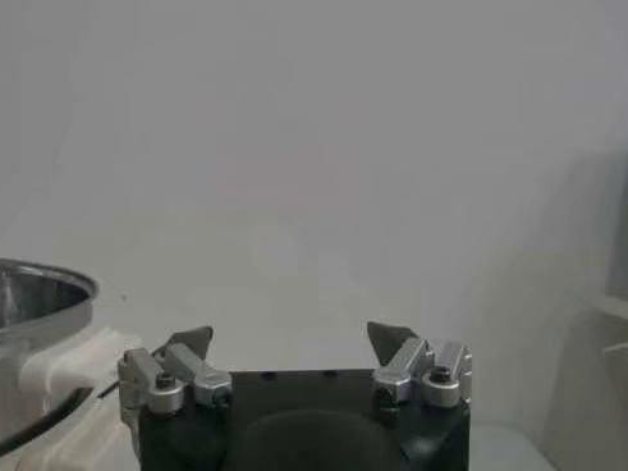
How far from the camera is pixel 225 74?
62.1cm

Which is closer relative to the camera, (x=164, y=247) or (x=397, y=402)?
(x=397, y=402)

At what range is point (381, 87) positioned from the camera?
24.32 inches

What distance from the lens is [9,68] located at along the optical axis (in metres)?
0.632

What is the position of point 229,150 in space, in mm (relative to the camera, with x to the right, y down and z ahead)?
(-129, -129, 636)

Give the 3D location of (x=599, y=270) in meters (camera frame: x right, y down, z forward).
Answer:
(0.420, 0.052, 0.652)

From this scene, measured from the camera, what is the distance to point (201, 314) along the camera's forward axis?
670 millimetres

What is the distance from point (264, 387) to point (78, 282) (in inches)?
11.74

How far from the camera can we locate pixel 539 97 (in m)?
0.624

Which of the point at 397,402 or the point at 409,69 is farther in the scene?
the point at 409,69

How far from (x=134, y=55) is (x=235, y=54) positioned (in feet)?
0.515

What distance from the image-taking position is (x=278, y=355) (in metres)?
0.673

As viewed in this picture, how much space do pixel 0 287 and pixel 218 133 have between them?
35.4 centimetres

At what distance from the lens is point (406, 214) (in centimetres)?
64.1

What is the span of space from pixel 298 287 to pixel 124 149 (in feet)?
1.147

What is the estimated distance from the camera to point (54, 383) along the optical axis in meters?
0.250

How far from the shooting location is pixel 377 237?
645 millimetres

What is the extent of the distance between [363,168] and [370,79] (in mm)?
125

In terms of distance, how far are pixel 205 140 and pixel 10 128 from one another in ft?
1.075

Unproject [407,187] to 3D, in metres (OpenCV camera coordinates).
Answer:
(0.136, -0.070, 0.636)

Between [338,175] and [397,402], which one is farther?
[338,175]
